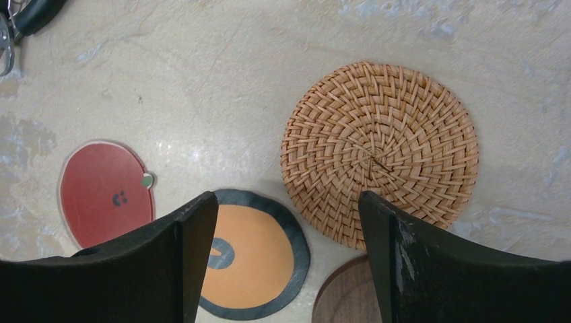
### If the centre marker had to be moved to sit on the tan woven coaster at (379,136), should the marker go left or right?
right

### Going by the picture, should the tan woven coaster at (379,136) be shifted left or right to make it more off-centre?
right

